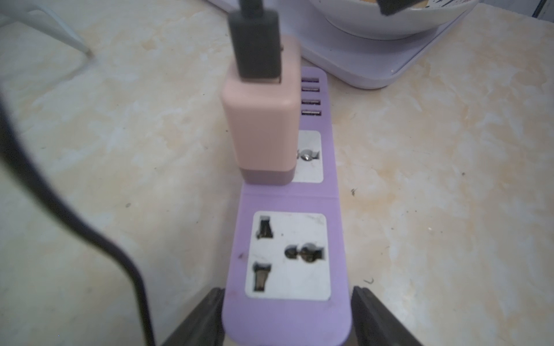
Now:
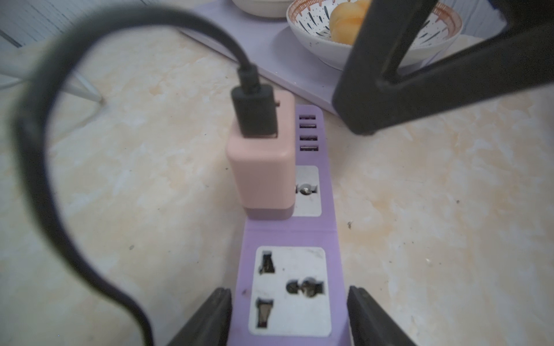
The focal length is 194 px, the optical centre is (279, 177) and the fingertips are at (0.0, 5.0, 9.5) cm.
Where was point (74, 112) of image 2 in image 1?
[59, 63]
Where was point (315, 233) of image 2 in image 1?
[316, 199]
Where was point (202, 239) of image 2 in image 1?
[201, 199]
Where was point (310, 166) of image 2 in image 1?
[312, 131]
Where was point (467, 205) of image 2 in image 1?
[472, 177]
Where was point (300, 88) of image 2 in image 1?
[306, 48]
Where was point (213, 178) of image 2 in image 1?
[213, 140]
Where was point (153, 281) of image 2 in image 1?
[152, 238]
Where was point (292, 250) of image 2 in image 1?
[291, 215]
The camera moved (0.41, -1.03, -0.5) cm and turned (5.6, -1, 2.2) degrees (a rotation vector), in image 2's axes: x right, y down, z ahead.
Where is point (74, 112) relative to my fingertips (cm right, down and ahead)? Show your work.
Same point in image 1: (59, 63)
Lens distortion: small, but non-square pixels can throw off triangulation
Depth by eye ≈ 18.9 cm
Right of the camera ≈ -20.1 cm
Down from the camera ≈ -6.0 cm
Offset = (right, down, depth) - fingertips = (-20.1, -6.0, 18.9) - (0.0, 5.0, 9.5) = (-20.1, -11.0, 9.4) cm
Between the fingers? no
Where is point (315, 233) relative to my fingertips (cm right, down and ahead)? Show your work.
Same point in image 1: (316, 199)
Lens distortion: small, but non-square pixels can throw off triangulation
Depth by eye ≈ 9.0 cm
Right of the camera = (x - centre x) * depth / focal length = (315 - 279) * 9.0 / 194 = 1.7 cm
Down from the camera = (y - centre y) * depth / focal length = (233 - 177) * 9.0 / 194 = 2.6 cm
Offset = (right, down, depth) - fingertips = (1.7, 2.6, 9.0) - (0.0, 5.0, 9.5) = (1.7, -2.4, -0.5) cm
Between the fingers? no
